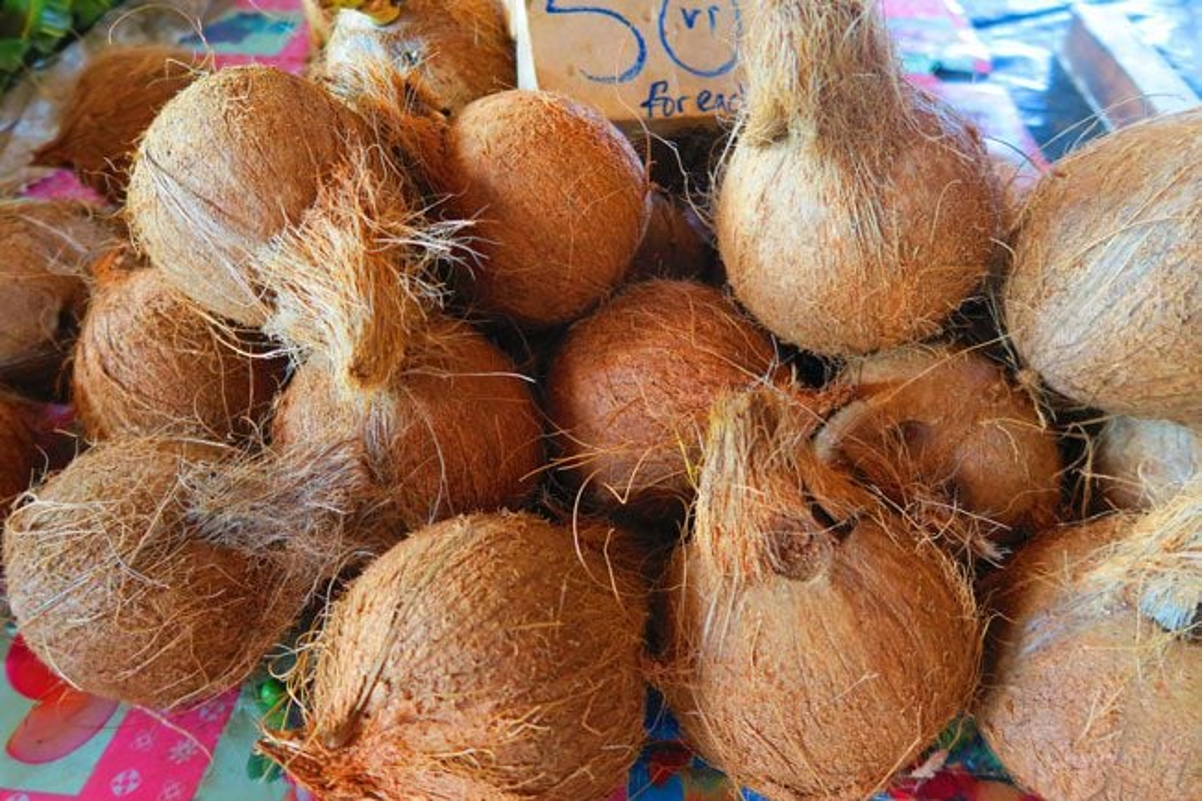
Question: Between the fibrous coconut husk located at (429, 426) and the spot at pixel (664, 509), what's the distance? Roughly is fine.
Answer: 125 millimeters.

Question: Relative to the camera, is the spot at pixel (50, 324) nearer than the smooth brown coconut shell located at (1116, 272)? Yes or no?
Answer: No.

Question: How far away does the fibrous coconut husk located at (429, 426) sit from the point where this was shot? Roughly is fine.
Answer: 539 millimeters.

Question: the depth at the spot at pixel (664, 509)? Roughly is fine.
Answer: 591 millimeters.

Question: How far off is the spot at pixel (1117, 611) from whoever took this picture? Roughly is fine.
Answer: 485 millimeters.

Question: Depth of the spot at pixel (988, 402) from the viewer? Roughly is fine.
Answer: 553 millimeters.

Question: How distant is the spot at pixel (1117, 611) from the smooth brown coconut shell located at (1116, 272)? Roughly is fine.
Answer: 135 millimeters.

